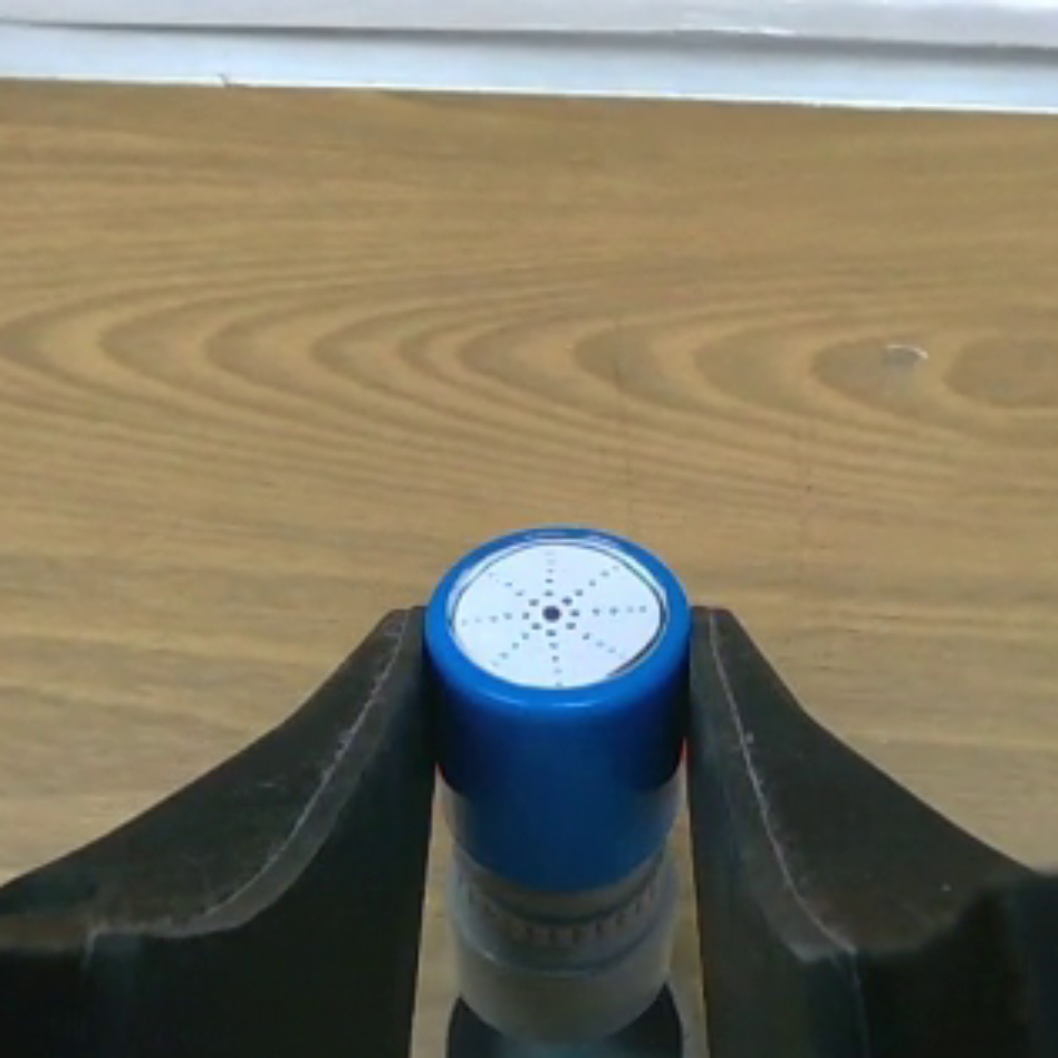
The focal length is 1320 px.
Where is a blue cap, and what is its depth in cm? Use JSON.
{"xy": [557, 627], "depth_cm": 13.3}
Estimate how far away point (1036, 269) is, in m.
0.240
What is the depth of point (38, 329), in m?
0.244
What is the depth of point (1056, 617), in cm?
20.8
